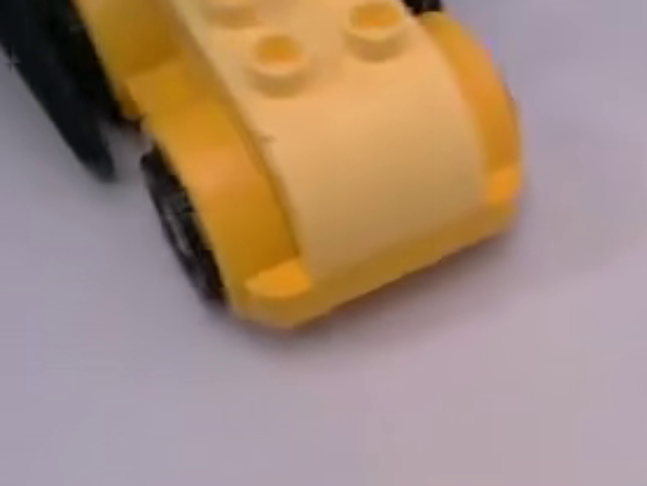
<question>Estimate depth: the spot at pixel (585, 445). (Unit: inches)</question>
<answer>5.9</answer>
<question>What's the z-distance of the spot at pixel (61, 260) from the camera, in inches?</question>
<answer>6.9</answer>
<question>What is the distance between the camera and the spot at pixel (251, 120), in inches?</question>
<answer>5.6</answer>
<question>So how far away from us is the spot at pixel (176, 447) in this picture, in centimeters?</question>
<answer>15.3</answer>
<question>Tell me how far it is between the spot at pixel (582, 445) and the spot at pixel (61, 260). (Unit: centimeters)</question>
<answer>9.9</answer>
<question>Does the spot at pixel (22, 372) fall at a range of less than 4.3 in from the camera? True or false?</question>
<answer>False</answer>
